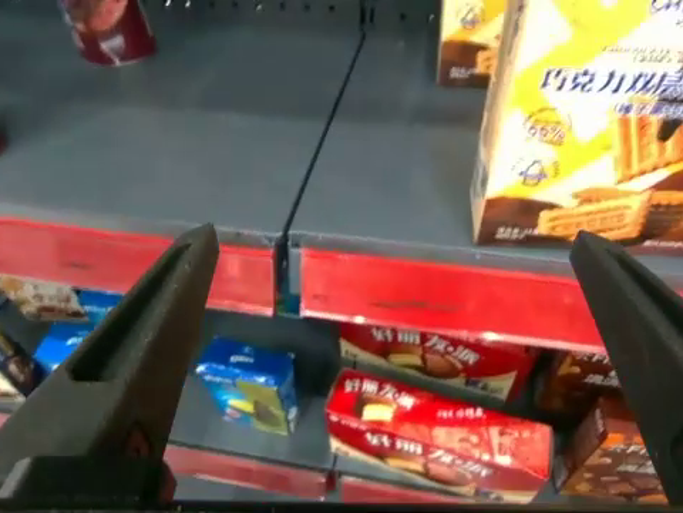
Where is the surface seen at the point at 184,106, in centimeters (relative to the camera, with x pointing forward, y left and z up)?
(36.7, 12.2, 11.7)

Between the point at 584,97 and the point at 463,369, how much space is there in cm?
48.1

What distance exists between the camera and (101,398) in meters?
0.074

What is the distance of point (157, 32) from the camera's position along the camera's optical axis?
45.9 centimetres

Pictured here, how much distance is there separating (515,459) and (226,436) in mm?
365

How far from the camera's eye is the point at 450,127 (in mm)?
334

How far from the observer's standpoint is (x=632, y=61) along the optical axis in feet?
0.565

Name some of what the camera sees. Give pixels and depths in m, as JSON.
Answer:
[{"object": "yellow carton", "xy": [625, 128], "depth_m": 0.193}]

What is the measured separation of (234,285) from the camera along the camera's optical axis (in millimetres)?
285

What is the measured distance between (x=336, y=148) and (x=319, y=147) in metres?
0.013

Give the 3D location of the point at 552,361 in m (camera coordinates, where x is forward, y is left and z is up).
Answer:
(0.553, -0.257, -0.128)

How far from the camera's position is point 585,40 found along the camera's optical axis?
169 mm

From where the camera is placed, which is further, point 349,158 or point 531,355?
point 531,355

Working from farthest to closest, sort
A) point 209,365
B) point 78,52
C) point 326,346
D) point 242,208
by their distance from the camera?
point 326,346, point 209,365, point 78,52, point 242,208

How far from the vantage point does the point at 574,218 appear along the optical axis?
0.763ft

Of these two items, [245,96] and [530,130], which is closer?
[530,130]

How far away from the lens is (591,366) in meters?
0.516

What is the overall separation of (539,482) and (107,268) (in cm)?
45.6
